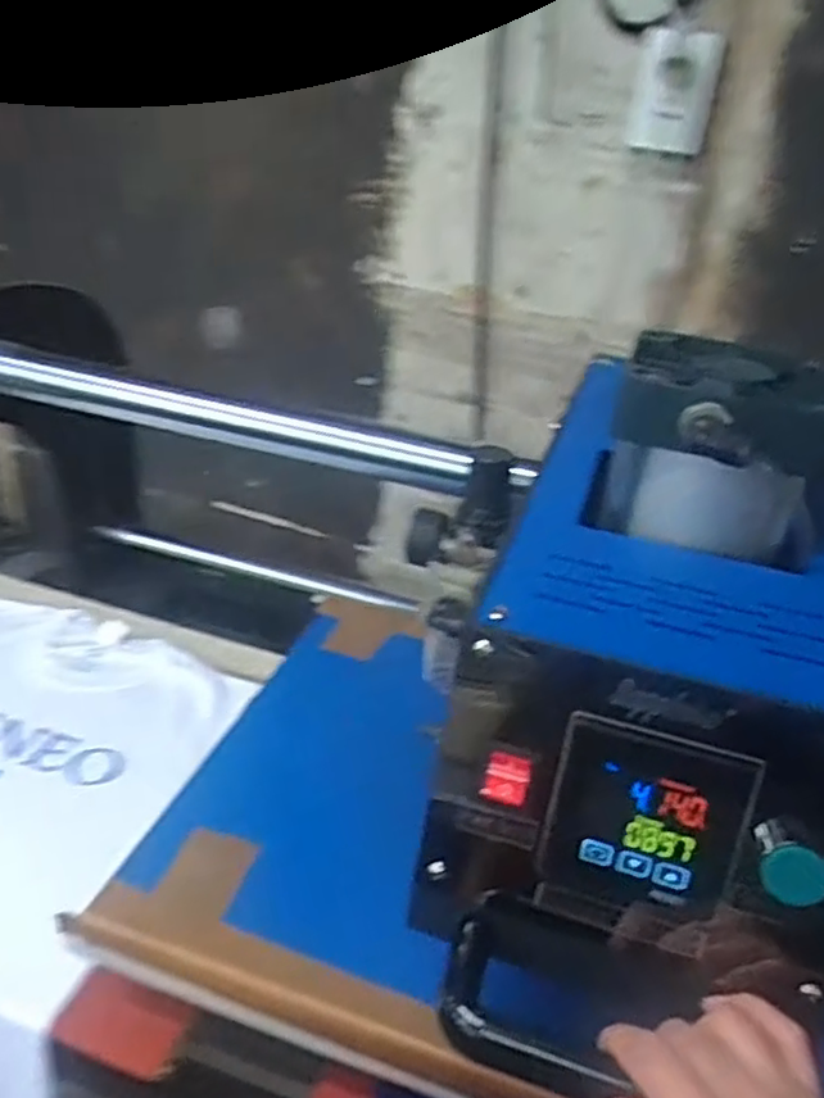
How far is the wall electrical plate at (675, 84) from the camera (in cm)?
93.6
